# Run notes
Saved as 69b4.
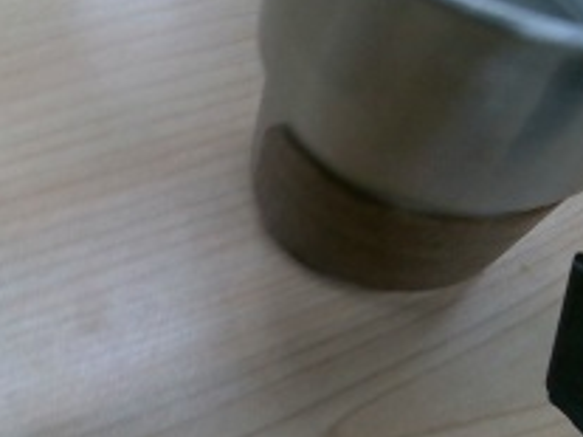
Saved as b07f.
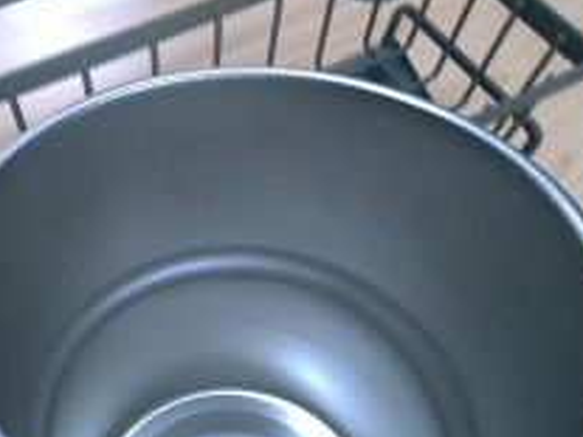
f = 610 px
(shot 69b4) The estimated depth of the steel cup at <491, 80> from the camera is 8 cm.
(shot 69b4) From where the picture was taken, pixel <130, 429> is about 12 cm away.
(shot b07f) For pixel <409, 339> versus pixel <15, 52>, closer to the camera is pixel <409, 339>.
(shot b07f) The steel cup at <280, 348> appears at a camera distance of 13 cm.
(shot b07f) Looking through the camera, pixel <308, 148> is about 10 cm away.
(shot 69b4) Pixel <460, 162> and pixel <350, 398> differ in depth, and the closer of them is pixel <460, 162>.
